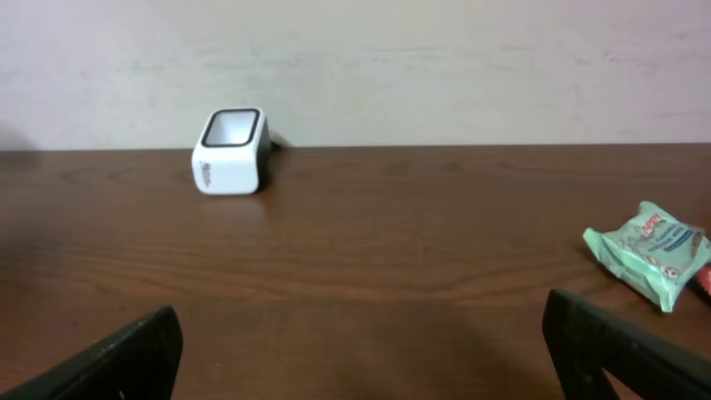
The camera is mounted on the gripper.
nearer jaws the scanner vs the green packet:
The green packet
